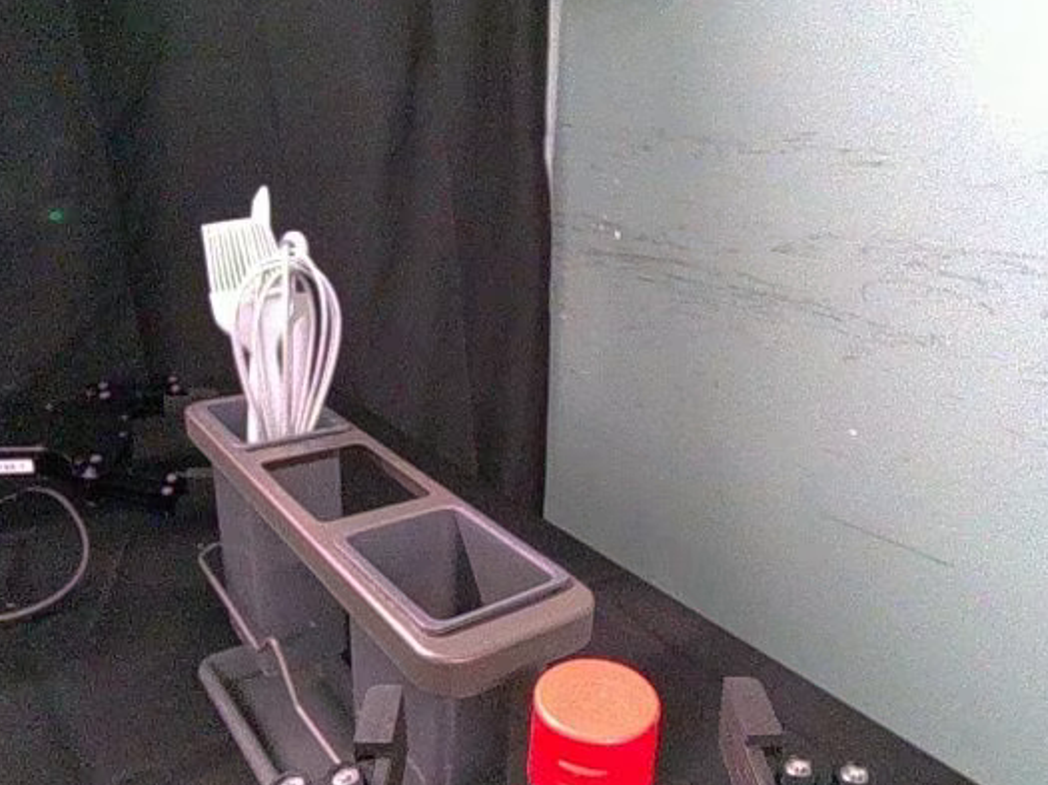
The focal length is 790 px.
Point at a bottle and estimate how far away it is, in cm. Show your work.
Pixel: (597, 710)
Edge pixels: (527, 771), (651, 782)
Size in the image = √((651 - 527)² + (782 - 771)²) = 124 px
Physical size ≈ 2.8 cm
Depth = focal length · physical size / size in the image = 790 · 2.8 / 124 = 17.8 cm
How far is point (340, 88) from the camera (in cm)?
88.1
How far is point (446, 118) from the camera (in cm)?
92.7
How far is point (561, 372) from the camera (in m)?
1.030
